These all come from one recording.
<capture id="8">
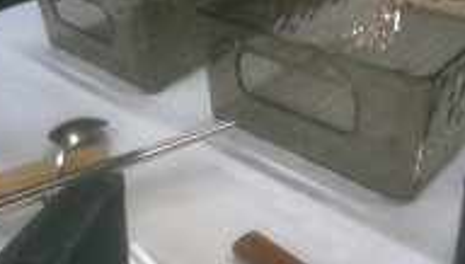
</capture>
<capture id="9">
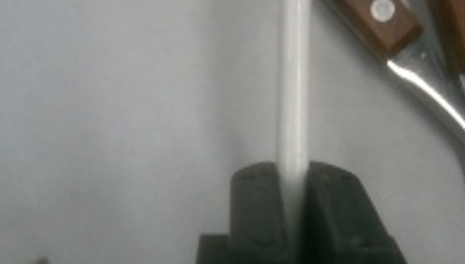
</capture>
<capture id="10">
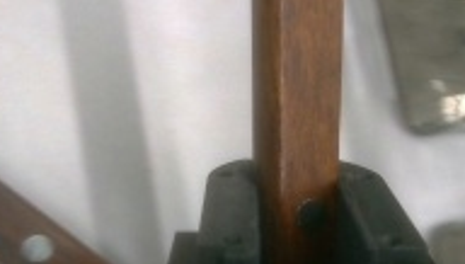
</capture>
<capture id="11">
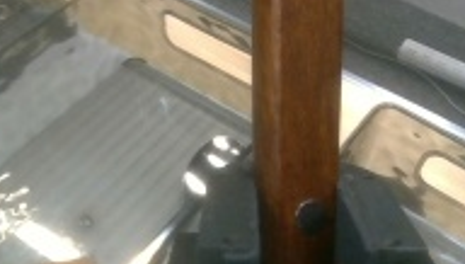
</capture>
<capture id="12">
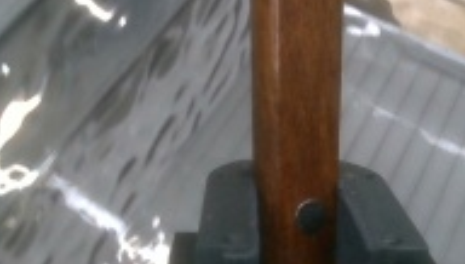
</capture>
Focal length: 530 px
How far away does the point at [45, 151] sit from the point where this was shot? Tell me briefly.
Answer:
Estimated at 191 mm.
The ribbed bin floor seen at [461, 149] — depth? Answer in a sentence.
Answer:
That's 224 mm.
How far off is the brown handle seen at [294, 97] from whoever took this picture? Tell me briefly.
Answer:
78 mm.
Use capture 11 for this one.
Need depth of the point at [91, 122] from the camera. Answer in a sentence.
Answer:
It's about 367 mm away.
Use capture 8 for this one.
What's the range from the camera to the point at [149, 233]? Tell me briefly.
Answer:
Depth: 275 mm.
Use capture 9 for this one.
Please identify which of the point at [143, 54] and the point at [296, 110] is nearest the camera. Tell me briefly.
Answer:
the point at [296, 110]
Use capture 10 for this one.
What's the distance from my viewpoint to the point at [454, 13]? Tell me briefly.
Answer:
Looks like 157 mm.
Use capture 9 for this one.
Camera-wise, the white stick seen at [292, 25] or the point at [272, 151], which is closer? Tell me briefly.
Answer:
the white stick seen at [292, 25]
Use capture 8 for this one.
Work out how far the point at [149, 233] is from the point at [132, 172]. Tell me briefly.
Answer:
Just about 56 mm.
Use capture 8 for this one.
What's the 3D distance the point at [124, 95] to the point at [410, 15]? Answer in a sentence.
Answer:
The distance is about 265 mm.
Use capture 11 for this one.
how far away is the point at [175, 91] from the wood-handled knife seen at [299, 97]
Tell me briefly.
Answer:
Roughly 317 mm.
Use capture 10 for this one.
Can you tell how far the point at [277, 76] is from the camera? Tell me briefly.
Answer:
Approximately 78 mm.
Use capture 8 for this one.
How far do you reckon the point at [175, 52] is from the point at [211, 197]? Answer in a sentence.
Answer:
They're about 143 mm apart.
